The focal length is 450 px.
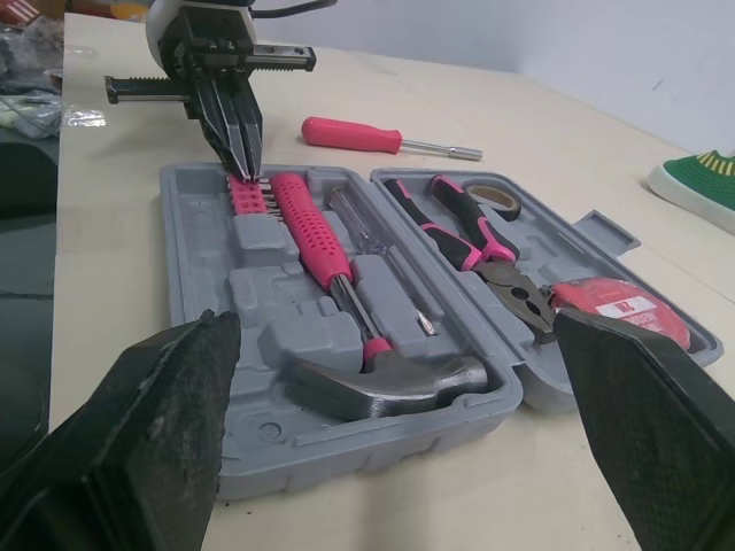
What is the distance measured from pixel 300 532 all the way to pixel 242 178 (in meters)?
0.19

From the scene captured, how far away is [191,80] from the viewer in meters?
0.26

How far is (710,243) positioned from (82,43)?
65.0 centimetres

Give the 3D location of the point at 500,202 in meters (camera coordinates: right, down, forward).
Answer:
(0.097, -0.054, 0.343)

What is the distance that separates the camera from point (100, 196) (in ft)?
0.82

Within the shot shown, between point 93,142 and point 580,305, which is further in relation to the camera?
point 93,142

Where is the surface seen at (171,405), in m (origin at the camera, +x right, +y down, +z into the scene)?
(-0.028, 0.019, 0.064)

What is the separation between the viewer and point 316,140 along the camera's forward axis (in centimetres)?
37.6

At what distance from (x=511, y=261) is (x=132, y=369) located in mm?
223

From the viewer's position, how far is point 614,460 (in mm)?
77

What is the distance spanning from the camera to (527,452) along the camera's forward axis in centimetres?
17.2

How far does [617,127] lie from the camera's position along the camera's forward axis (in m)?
0.70

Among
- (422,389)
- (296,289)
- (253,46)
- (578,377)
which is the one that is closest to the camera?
(578,377)

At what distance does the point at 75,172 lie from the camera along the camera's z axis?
0.27 meters

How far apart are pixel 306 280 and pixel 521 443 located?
0.385ft

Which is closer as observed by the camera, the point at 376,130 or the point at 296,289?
the point at 296,289

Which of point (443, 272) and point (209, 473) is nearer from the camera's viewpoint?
point (209, 473)

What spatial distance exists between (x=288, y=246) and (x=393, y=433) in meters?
0.11

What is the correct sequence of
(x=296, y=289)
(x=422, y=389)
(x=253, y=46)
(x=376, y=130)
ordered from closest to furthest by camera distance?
(x=422, y=389)
(x=296, y=289)
(x=253, y=46)
(x=376, y=130)

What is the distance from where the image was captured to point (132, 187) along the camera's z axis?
0.865ft

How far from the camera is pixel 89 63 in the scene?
1.410ft

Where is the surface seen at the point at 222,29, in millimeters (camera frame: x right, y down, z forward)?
(-84, -138, 253)

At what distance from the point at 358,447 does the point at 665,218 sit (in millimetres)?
409
